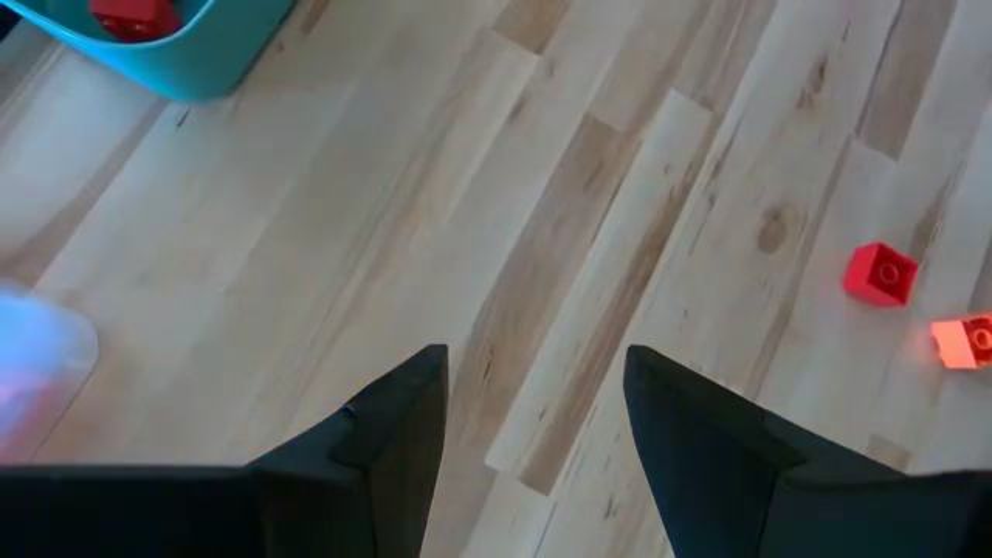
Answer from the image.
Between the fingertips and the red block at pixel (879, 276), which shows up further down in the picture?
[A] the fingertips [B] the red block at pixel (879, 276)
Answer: A
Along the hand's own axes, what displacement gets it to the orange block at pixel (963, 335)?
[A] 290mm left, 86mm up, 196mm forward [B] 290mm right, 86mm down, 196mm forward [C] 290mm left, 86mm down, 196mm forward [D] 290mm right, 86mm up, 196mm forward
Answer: B
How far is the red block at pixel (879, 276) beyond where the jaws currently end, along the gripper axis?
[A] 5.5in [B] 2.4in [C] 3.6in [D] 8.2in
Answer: D
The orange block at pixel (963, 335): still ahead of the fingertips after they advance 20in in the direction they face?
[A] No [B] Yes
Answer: A
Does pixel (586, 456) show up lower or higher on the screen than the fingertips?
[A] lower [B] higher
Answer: A
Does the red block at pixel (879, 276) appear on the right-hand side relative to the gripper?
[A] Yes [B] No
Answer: A
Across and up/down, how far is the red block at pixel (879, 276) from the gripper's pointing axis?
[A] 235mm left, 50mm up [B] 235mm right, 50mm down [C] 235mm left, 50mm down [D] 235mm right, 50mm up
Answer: B
